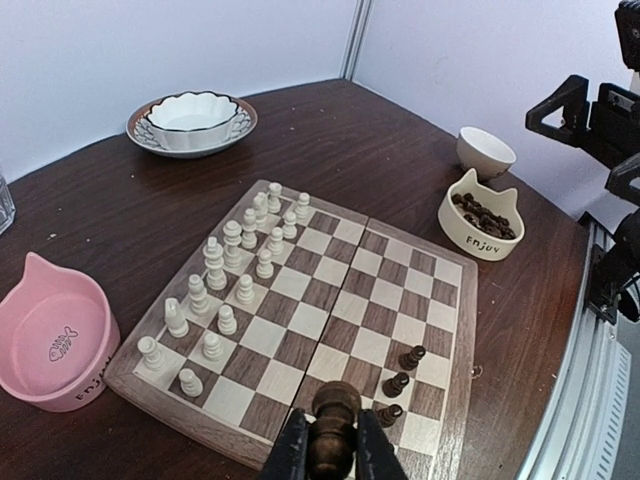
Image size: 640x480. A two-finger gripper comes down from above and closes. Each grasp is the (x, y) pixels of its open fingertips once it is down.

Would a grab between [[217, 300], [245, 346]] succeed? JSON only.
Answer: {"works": false, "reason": "blocked"}

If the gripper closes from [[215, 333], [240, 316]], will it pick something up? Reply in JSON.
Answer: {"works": true}

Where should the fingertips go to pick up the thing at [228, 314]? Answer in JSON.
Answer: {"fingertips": [[216, 312], [236, 337]]}

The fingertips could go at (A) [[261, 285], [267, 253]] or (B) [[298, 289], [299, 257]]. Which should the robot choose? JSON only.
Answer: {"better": "A", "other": "misses"}

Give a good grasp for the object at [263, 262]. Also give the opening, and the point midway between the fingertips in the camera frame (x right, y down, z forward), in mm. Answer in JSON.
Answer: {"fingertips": [[250, 264], [273, 278]], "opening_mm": 26, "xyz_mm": [-61, 19, 302]}

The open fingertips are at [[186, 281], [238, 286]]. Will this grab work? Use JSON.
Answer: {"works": false, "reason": "slips"}

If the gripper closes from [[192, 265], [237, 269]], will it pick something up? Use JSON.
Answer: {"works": true}

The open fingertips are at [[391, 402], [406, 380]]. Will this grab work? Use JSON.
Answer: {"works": true}

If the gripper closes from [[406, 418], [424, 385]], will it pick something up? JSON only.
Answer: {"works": false, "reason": "misses"}

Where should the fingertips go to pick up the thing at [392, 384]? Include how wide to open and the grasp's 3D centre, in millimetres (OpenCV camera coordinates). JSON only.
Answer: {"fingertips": [[378, 383], [409, 394]], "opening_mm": 28, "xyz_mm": [51, 110, 247]}

